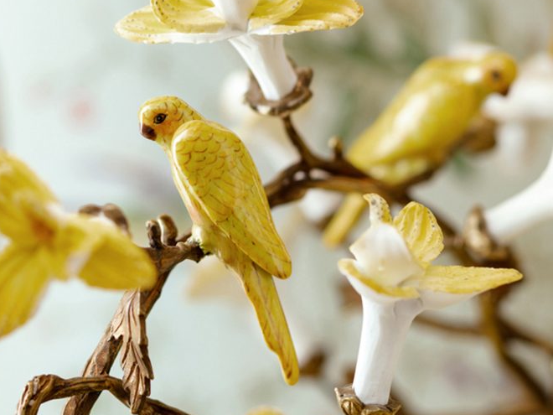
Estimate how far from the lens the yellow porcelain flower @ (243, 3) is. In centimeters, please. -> 39.4 centimeters.
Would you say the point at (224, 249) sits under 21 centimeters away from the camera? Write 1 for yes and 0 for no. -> 0
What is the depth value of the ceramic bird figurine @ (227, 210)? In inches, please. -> Its depth is about 15.1 inches.
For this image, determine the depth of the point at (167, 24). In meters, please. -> The point at (167, 24) sits about 0.390 meters away.
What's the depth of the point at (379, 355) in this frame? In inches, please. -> Its depth is about 15.3 inches.
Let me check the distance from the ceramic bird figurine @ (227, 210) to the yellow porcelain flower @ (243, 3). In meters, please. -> Estimated: 0.060 meters.
